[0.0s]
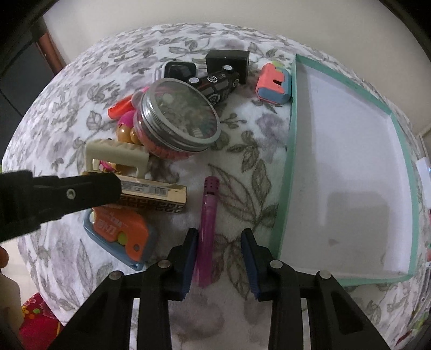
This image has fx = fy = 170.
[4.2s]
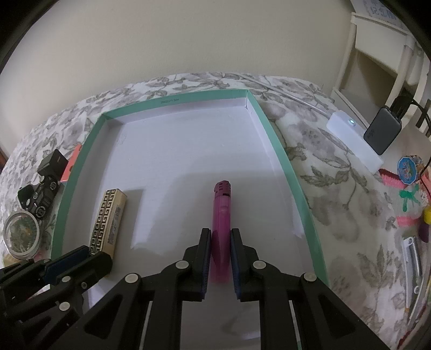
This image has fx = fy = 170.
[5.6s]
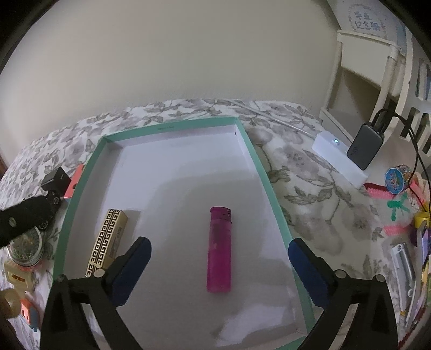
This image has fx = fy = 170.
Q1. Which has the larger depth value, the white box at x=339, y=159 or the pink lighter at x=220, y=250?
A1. The white box

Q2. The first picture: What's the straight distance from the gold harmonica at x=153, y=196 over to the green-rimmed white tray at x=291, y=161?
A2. 4.3 inches

